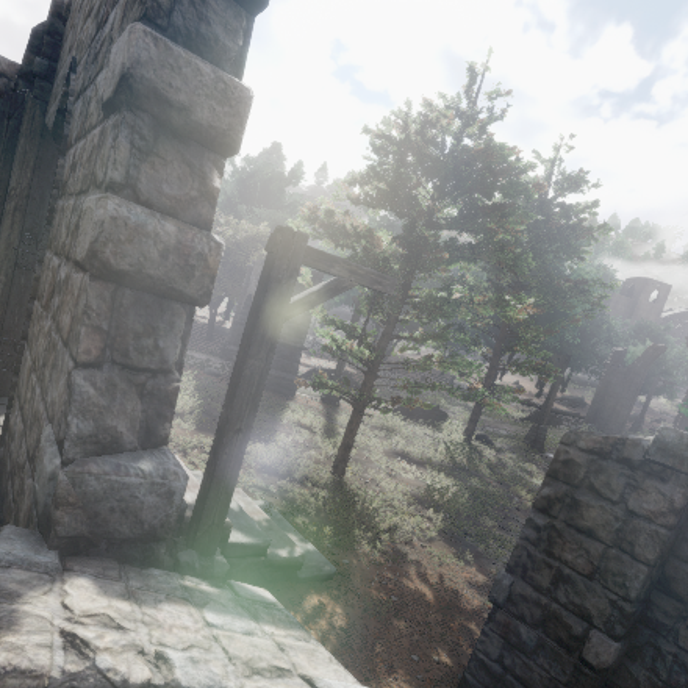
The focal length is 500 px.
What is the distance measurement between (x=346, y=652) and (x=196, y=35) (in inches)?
269

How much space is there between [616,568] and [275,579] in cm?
442

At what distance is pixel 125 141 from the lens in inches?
108

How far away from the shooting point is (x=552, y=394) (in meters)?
25.2

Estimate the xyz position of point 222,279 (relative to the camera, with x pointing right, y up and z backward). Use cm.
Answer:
(-715, 368, -2864)

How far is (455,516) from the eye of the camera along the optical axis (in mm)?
12650

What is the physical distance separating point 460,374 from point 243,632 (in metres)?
19.6

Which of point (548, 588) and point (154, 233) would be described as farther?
point (548, 588)

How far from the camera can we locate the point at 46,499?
95.0 inches

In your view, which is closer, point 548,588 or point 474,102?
point 548,588

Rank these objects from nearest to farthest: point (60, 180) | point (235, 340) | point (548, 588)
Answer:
1. point (60, 180)
2. point (548, 588)
3. point (235, 340)

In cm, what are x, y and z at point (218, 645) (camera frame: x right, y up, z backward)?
(-54, -129, -200)

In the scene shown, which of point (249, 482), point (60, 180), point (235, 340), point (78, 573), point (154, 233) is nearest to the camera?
point (78, 573)

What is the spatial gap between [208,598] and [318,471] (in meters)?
9.90

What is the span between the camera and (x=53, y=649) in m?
1.47

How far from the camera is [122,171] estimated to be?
2.75 m

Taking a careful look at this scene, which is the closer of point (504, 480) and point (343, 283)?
point (343, 283)

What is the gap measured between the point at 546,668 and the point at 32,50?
38.5ft

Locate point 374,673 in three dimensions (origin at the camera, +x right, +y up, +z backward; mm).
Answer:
(369, -4229, -6236)

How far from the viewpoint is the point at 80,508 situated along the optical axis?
8.07 feet

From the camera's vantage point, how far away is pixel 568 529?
6073 mm

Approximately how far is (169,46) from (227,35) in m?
0.55

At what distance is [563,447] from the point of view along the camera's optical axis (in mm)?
6350
